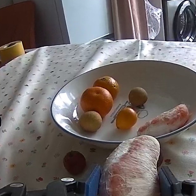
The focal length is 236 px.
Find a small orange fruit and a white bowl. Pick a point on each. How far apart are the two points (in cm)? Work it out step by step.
Small orange fruit: at (126, 117), depth ≈ 28.6 cm
White bowl: at (190, 75), depth ≈ 33.3 cm
Difference across the image ≈ 11.0 cm
Depth difference = 33.3 - 28.6 = 4.7 cm
Straight-line distance = √(difference across the image² + depth difference²) = √(11.0² + 4.7²) = 12.0 cm
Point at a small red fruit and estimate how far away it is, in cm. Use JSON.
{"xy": [74, 162], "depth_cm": 24.1}
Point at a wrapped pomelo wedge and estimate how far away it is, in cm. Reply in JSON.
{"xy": [164, 123], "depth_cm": 25.7}
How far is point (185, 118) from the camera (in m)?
0.269
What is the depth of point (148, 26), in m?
1.568
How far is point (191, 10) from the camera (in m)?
1.925
